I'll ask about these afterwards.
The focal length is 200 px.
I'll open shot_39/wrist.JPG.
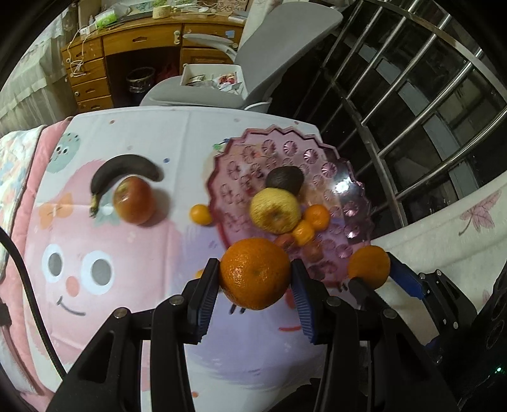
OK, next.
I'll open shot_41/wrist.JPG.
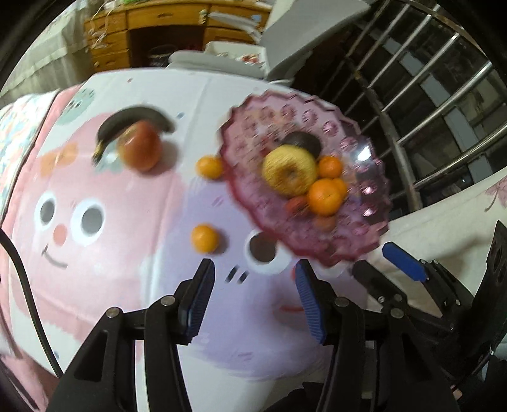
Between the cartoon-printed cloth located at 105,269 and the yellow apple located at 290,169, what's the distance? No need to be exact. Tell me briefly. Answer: roughly 27 cm
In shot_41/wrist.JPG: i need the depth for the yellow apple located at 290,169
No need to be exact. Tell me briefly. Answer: Approximately 23 cm.
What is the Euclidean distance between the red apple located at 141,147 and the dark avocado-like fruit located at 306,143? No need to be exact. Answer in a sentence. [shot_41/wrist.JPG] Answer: It comes to 22 cm.
